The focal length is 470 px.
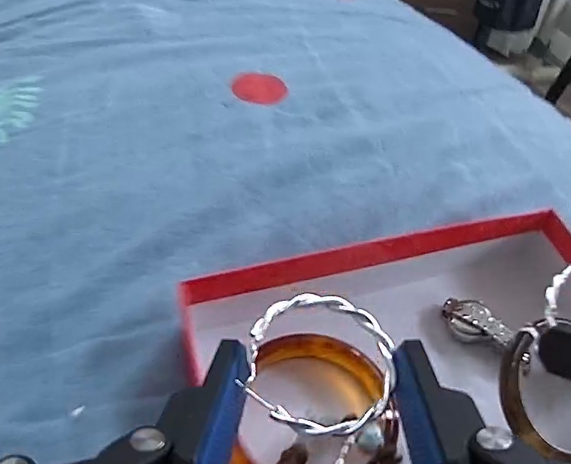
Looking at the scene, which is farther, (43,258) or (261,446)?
(43,258)

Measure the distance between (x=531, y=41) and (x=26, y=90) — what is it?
5.876 ft

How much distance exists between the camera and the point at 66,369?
7.10 inches

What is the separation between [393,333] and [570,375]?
93 millimetres

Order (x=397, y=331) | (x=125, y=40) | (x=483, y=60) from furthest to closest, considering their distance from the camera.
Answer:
(x=483, y=60), (x=125, y=40), (x=397, y=331)

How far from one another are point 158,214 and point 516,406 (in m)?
0.205

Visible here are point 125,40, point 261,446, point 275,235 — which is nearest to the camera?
point 261,446

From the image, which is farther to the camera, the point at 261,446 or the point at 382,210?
the point at 382,210

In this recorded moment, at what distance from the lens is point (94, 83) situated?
34.1 centimetres

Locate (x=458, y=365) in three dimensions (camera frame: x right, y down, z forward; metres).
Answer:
(0.082, 0.064, 0.205)

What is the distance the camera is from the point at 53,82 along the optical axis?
0.339 meters

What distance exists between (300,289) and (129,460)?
14.4 cm

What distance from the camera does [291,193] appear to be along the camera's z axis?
0.271 m

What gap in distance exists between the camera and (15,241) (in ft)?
0.735

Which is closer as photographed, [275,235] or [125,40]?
[275,235]

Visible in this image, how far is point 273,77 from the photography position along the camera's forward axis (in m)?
0.368

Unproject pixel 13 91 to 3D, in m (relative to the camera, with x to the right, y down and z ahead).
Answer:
(-0.229, -0.116, 0.327)

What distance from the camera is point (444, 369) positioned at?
8.00 inches

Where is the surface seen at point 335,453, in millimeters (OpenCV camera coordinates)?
(19, 87, 168)

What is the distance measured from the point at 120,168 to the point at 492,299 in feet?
0.755

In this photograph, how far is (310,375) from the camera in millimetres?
197

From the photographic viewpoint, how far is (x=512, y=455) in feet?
0.220

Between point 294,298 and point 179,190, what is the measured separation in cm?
11.0
